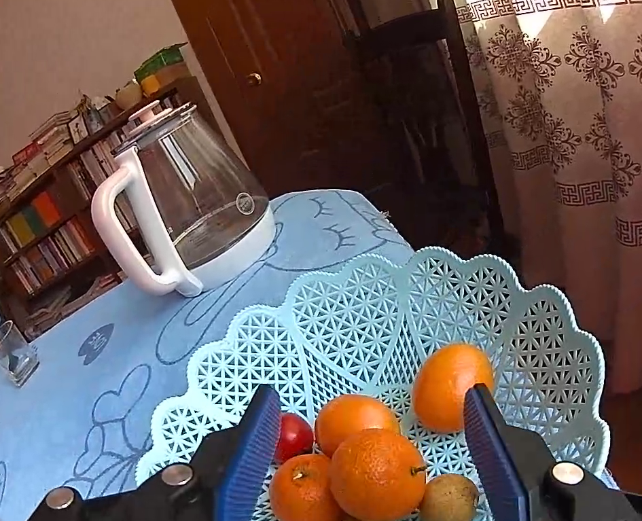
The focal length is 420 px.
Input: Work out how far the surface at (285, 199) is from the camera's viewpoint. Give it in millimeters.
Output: Its depth is about 564 mm.
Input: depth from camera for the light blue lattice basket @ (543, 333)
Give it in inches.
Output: Roughly 6.5 in from the viewpoint.
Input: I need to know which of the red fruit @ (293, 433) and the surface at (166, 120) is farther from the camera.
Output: The surface at (166, 120).
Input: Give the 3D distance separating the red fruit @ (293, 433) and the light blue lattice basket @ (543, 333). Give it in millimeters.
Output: Looks like 133 mm.
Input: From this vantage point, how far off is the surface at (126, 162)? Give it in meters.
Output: 0.384 m.
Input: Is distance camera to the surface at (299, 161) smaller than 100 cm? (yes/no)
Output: No.
